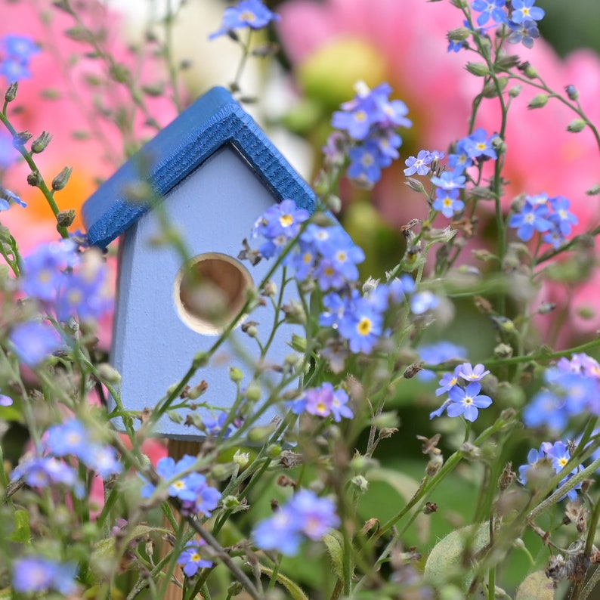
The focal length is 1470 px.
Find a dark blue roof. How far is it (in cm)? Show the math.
Position in the image: (186, 158)
Edges: (84, 205), (265, 137)
Size in the image = √((265 − 84)² + (205 − 137)²) = 193 px
Physical size ≈ 3.8 cm
Distance = focal length × physical size ÷ size in the image = 1470 × 3.8 ÷ 193 = 28.9 cm
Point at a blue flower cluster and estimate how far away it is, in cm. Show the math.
Position in the image: (65, 448)
Edges: (13, 471), (114, 450)
Size in the image = √((114 − 13)² + (471 − 450)²) = 103 px
Physical size ≈ 1.5 cm
Distance = focal length × physical size ÷ size in the image = 1470 × 1.5 ÷ 103 = 21.4 cm
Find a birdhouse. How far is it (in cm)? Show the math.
Position in the image: (212, 233)
Edges: (161, 435), (215, 88)
Size in the image = √((215 − 161)² + (435 − 88)²) = 351 px
Physical size ≈ 7.1 cm
Distance = focal length × physical size ÷ size in the image = 1470 × 7.1 ÷ 351 = 29.7 cm
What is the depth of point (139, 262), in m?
0.296
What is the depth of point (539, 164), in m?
0.382
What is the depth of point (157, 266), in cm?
29.6
